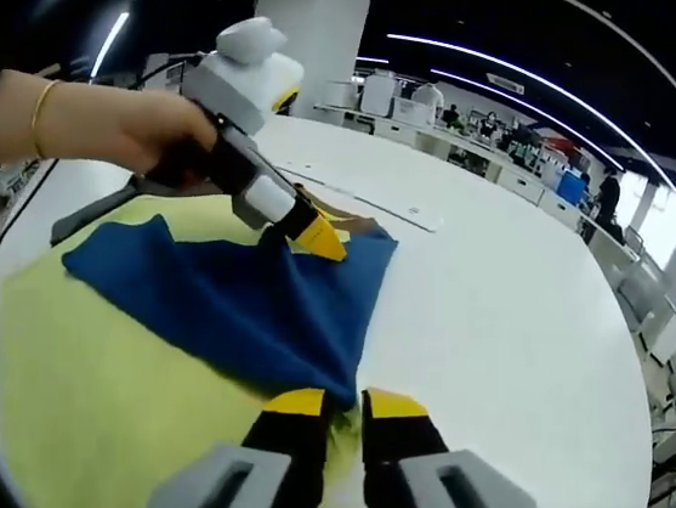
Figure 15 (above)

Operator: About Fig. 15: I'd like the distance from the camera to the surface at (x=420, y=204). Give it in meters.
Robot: Approximately 0.381 m
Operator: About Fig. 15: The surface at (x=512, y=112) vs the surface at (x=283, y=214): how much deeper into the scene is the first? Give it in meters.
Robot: Approximately 3.922 m
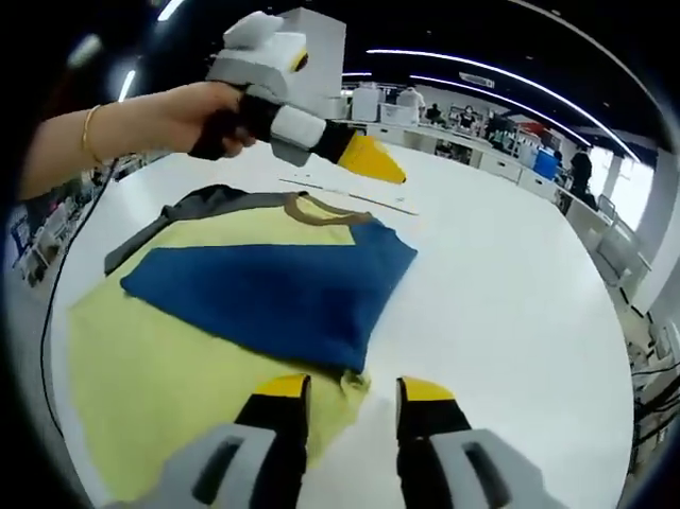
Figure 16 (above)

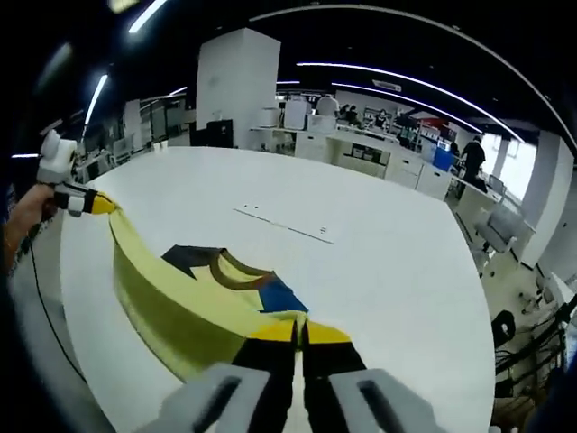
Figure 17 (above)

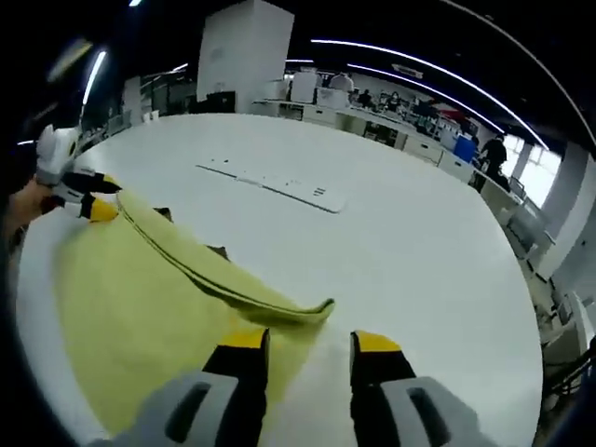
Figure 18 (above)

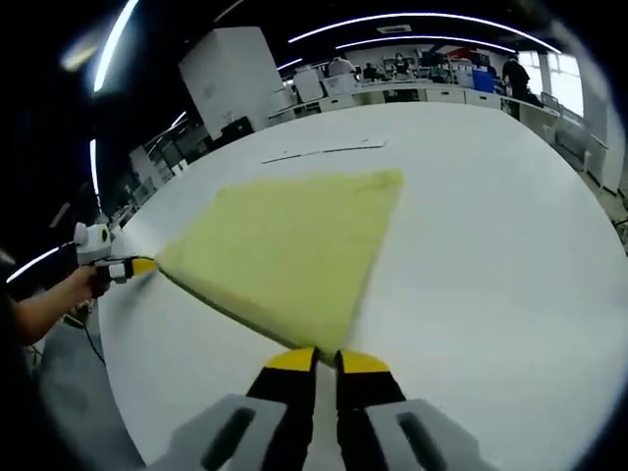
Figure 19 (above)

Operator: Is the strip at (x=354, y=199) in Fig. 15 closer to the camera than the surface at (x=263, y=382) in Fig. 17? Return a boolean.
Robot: False
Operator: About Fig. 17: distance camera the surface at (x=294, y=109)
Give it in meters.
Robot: Approximately 2.018 m
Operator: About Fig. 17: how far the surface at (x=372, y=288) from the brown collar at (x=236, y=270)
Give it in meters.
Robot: Approximately 0.259 m
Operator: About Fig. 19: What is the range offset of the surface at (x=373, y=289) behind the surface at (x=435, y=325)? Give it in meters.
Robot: Approximately 0.033 m
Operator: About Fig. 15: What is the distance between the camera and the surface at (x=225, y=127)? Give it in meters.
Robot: Approximately 0.136 m
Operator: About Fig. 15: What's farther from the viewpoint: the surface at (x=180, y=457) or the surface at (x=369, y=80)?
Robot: The surface at (x=369, y=80)
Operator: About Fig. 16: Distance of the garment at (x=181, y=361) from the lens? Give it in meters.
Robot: Approximately 0.129 m
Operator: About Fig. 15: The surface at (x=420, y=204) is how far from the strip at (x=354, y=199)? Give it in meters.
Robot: Approximately 0.110 m
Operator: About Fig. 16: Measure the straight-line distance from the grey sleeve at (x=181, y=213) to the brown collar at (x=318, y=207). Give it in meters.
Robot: Approximately 0.240 m
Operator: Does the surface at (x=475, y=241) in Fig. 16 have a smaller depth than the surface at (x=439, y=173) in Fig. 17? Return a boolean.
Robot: True
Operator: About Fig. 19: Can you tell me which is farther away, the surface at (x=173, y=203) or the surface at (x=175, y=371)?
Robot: The surface at (x=173, y=203)
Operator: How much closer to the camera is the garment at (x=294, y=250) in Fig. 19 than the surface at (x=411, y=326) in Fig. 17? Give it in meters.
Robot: 0.075 m
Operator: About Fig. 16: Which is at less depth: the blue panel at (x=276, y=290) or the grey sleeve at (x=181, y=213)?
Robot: The blue panel
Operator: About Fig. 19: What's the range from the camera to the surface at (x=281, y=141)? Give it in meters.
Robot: Approximately 0.589 m
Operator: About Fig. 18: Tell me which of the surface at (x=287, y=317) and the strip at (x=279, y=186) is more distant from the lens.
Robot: The strip at (x=279, y=186)
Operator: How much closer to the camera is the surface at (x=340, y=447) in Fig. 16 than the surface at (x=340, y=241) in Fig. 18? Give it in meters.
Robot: 0.112 m
